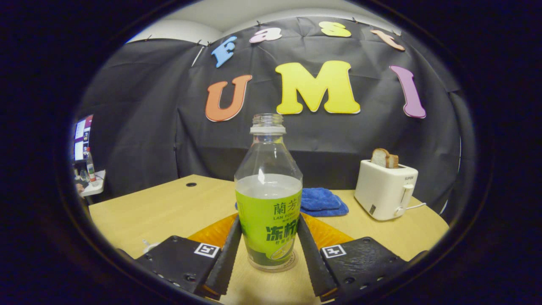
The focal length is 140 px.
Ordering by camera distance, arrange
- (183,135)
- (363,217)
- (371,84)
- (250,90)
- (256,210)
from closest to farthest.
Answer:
(256,210)
(363,217)
(371,84)
(250,90)
(183,135)

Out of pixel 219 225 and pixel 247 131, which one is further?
pixel 247 131

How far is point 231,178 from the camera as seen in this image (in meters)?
0.694

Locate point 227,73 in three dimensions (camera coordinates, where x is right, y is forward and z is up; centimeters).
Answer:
(-29.0, 68.7, 60.5)

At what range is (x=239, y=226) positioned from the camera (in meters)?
0.117

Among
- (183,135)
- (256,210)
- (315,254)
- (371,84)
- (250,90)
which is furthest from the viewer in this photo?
(183,135)

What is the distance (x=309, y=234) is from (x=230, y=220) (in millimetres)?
76

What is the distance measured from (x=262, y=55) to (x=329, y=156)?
2.454 feet

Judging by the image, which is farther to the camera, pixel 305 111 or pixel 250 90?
pixel 250 90

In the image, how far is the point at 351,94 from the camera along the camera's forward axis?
1.458ft

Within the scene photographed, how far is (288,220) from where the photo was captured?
106mm

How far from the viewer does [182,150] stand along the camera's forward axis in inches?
32.74

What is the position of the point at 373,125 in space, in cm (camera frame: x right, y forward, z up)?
(40.3, 41.8, 13.6)

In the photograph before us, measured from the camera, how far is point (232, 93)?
668mm

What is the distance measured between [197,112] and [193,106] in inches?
3.26

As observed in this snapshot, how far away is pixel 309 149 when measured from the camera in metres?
0.530

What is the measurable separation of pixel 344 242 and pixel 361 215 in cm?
35.1

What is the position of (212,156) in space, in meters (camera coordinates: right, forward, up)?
(-0.344, 0.727, -0.006)

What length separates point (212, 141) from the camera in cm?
71.9

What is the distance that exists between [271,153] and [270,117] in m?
0.035

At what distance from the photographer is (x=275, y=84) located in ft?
1.889

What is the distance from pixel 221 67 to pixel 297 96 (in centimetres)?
64.1
